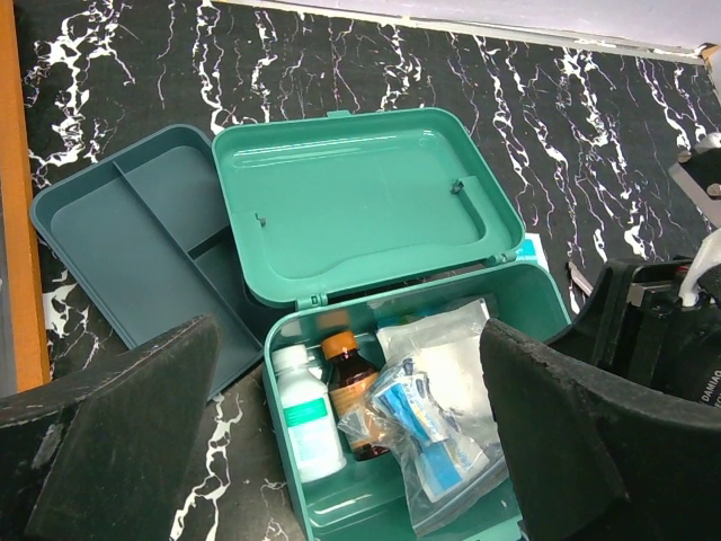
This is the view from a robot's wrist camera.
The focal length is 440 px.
Relative to the camera, point [117, 372] sits at a depth of 95 mm.
Relative to the camera, point [587, 105] sits at a depth of 577 mm.
Relative to the camera, point [158, 67] sits at a depth of 442 mm.
